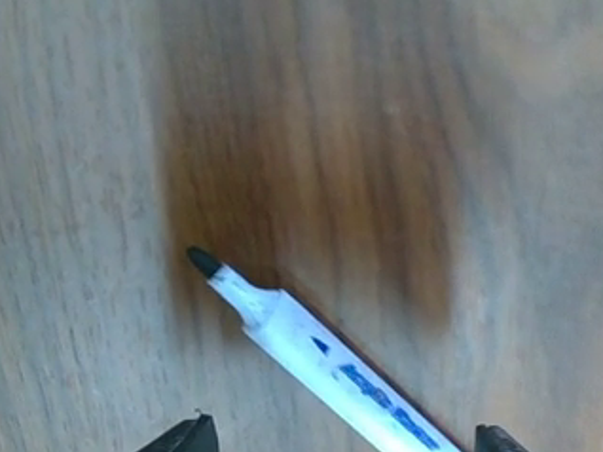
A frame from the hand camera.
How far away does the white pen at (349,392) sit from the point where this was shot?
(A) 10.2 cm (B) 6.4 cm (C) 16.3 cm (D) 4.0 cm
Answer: C
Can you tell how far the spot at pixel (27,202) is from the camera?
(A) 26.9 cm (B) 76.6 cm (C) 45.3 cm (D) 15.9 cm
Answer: D
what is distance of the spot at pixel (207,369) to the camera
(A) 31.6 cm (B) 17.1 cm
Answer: B
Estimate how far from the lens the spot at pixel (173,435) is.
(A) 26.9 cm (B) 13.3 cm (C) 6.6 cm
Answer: B
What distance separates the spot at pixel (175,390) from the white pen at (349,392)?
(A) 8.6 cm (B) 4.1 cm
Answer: B
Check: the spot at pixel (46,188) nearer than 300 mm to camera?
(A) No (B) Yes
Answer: B
